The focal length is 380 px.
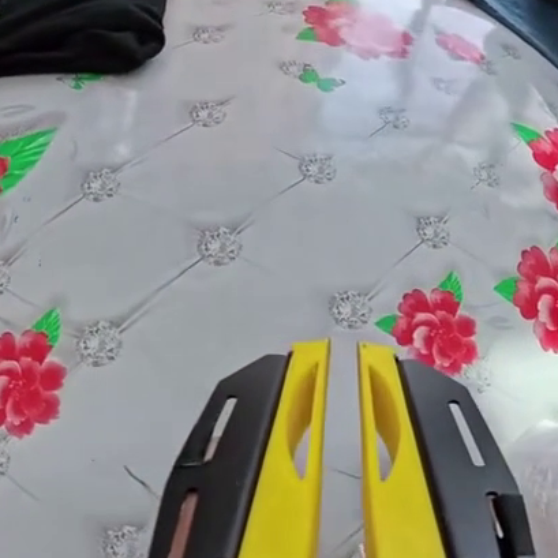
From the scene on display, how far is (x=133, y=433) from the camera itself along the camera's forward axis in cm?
23.2

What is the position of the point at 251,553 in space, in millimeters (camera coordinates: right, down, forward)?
(-7, 49, 58)

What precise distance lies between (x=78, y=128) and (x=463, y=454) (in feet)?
1.257

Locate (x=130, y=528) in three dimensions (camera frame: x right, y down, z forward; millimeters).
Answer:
(-103, 152, 204)

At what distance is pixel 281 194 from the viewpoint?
12.53 inches

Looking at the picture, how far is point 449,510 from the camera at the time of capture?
0.060 metres

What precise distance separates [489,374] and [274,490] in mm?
269

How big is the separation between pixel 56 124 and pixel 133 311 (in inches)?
8.17

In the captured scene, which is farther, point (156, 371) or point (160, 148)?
point (160, 148)

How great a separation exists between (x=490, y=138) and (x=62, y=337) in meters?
0.464

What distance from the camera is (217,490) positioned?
0.071m

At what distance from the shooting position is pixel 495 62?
46.5cm

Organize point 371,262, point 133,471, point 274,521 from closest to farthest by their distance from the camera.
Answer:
point 274,521 < point 133,471 < point 371,262

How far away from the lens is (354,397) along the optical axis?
0.852 feet

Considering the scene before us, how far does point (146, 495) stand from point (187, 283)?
0.486ft

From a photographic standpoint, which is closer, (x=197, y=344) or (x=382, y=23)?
(x=197, y=344)

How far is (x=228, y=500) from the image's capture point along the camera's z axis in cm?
6.9

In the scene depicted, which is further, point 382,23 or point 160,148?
point 382,23

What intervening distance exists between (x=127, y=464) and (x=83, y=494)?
3.8cm

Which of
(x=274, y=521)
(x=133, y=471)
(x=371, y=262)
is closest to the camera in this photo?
(x=274, y=521)

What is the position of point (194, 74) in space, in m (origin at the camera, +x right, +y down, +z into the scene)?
(-0.091, -0.207, 0.365)

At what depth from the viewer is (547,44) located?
514mm

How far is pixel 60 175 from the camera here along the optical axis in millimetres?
303
